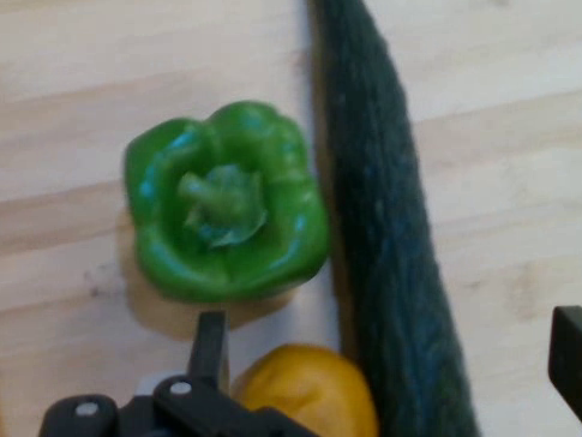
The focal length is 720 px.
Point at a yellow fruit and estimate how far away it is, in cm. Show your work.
Pixel: (309, 395)
Endpoints: (255, 364), (375, 417)
Apparent size = sqrt((375 - 255)**2 + (417 - 364)**2) = 131 px
True size ~ 4.8 cm
Distance = focal length * true size / apparent size = 720 * 4.8 / 131 = 26.4 cm
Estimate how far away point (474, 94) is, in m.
0.342
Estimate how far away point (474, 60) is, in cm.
34.8
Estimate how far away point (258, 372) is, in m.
0.270
